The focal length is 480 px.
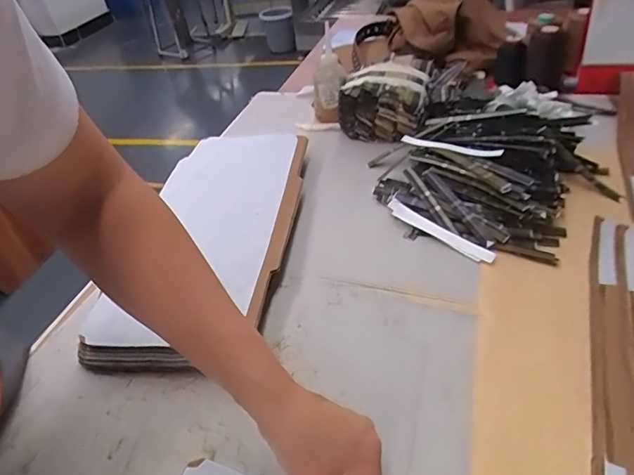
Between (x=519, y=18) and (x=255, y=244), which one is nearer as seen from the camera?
(x=255, y=244)

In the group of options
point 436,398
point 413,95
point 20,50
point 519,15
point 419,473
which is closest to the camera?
point 20,50

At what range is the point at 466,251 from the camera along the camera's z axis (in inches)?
22.90

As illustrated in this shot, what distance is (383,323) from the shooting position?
0.511 m

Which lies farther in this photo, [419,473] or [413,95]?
[413,95]

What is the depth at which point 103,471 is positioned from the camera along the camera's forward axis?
1.345 feet

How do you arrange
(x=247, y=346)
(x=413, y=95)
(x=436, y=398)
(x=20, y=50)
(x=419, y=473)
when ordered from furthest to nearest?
(x=413, y=95) > (x=436, y=398) > (x=419, y=473) > (x=247, y=346) > (x=20, y=50)

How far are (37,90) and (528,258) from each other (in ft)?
1.690

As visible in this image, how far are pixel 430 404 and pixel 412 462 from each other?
0.057m

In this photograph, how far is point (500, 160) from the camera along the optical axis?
0.640 m

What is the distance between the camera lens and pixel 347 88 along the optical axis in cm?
78.6

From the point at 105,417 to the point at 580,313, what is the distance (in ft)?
1.566

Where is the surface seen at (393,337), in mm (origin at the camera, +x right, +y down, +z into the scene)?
(77, 101, 489)

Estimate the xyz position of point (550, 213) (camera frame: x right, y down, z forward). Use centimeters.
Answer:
(29.1, -2.9, 60.4)

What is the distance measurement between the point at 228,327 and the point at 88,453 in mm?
199

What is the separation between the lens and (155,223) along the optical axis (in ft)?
1.176

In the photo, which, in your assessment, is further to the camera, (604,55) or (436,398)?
(604,55)

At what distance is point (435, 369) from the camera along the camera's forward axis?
45.5cm

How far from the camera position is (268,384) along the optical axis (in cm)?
33.5

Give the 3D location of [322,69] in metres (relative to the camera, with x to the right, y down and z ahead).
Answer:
(0.010, -0.290, 0.835)

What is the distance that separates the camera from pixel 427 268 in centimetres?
58.4

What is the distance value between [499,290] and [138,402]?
0.393 meters

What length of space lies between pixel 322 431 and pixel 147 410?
20.5 centimetres
